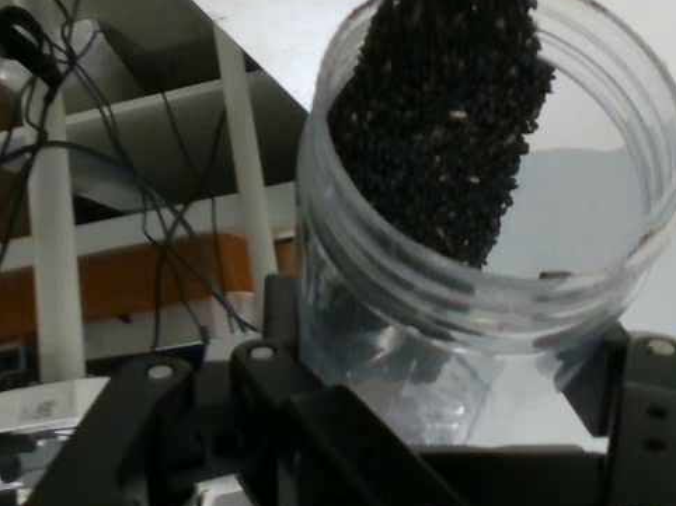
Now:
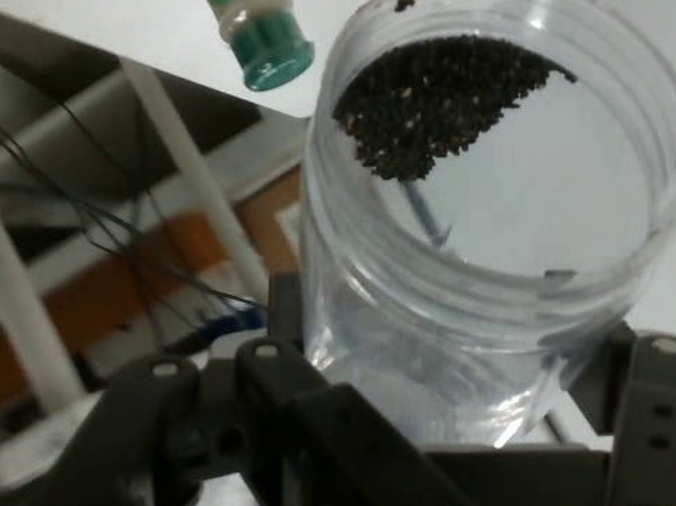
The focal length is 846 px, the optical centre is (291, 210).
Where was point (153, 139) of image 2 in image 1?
[219, 152]
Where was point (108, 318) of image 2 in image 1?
[117, 307]
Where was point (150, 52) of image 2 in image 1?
[294, 77]
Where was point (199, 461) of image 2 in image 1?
on the gripper
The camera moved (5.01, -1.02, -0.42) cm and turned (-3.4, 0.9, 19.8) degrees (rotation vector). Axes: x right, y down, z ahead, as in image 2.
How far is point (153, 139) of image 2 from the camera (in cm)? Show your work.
Match in image 1: (219, 152)
Lens distortion: small
With the camera's turn undone = (219, 152) rotated by (3.4, -0.9, -19.8) degrees = (181, 133)
Parallax in x = 181 - 153 = 28 px
Pixels from centre = 181 - 291 = -110 px
Depth = (focal length * move right - pixels from centre * move ahead) / parallax = (846 * 5.01 - (-110) * (-0.42)) / 28 = (4238.46 - 46.2) / 28 = 4192.26 / 28 = 149.7 cm
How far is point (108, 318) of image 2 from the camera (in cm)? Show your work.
Match in image 1: (117, 307)
Lens distortion: small
With the camera's turn undone = (117, 307) rotated by (3.4, -0.9, -19.8) degrees = (139, 313)
Parallax in x = 139 - 108 = 31 px
Pixels from centre = 139 - 291 = -152 px
Depth = (focal length * move right - pixels from centre * move ahead) / parallax = (846 * 5.01 - (-152) * (-0.42)) / 31 = (4238.46 - 63.84) / 31 = 4174.62 / 31 = 134.7 cm
